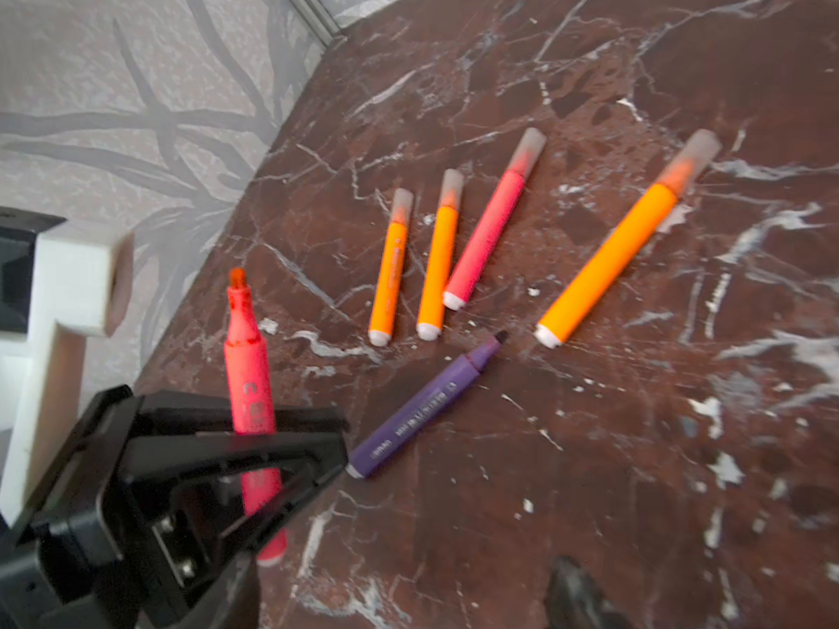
If pixels are streamed from the bottom row upward, does the purple pen at pixel x=463, y=371 arrive after the translucent pen cap at pixel x=701, y=150? Answer: no
In a depth map coloured red for near and blue for far, would the red-pink pen at pixel x=243, y=348 be redder than the purple pen at pixel x=463, y=371? Answer: yes
On the horizontal interval spanning the centers of the red-pink pen at pixel x=243, y=348 and the translucent pen cap at pixel x=701, y=150, which end, left or right, is the translucent pen cap at pixel x=701, y=150 at? Answer: right
With a horizontal ruler's zero at the left edge of the photo, which has the larger reading, the purple pen at pixel x=463, y=371 or the translucent pen cap at pixel x=701, y=150? Answer: the translucent pen cap
To centre the red-pink pen at pixel x=243, y=348, which direction would be productive to pan, left or right? Answer: left
